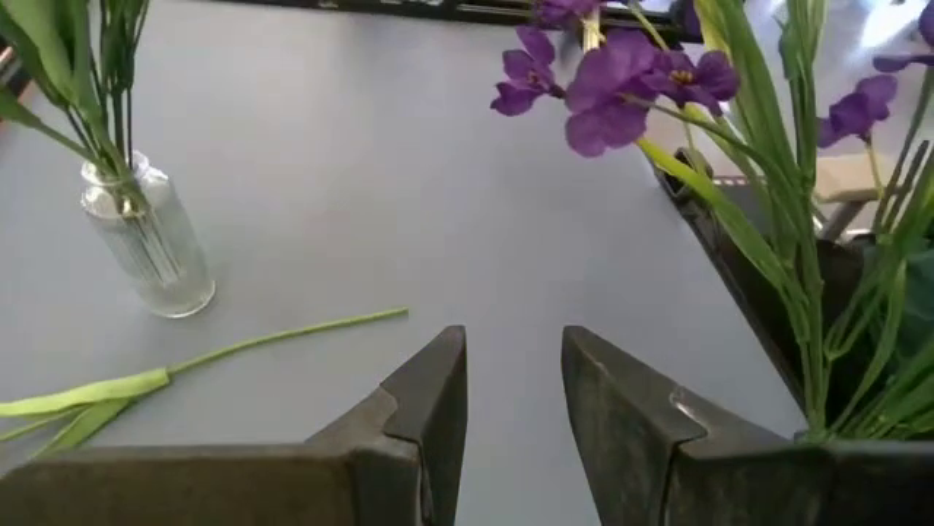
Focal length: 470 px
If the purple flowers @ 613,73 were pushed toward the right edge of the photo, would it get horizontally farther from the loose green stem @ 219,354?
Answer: yes
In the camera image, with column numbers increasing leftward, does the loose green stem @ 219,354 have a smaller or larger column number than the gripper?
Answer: larger
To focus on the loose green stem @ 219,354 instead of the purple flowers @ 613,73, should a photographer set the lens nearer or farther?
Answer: farther
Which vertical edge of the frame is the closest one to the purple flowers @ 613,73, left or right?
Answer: right
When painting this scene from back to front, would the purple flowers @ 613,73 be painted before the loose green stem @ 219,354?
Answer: no
